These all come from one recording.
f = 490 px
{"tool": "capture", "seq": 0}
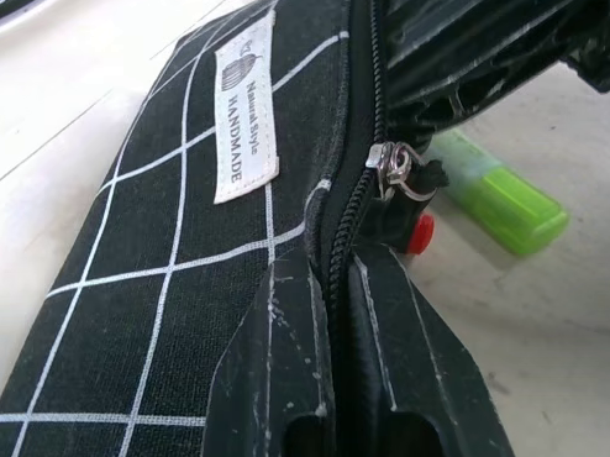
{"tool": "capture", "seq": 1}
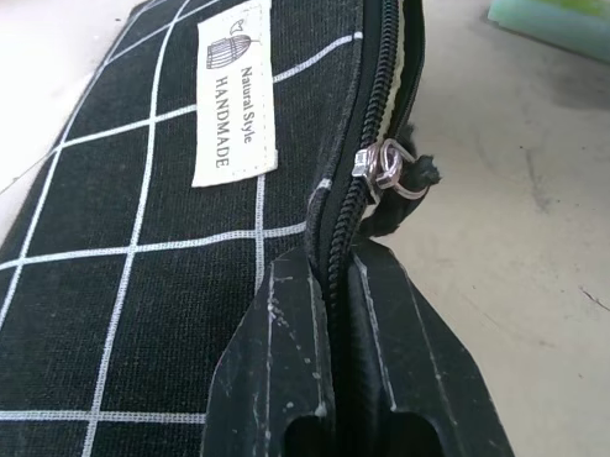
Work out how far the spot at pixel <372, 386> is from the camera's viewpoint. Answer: 61 mm.
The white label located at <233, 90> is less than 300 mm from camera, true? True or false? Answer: True.
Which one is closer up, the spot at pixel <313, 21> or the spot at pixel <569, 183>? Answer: The spot at pixel <313, 21>.
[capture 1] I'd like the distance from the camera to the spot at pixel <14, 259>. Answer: 150 mm.
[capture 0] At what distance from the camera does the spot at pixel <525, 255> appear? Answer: 170 mm.
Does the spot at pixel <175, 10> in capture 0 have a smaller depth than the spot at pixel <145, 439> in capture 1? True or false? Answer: False.
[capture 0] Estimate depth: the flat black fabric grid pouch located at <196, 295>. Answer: 117 mm.
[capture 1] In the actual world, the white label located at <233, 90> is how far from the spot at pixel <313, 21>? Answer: 29 mm.
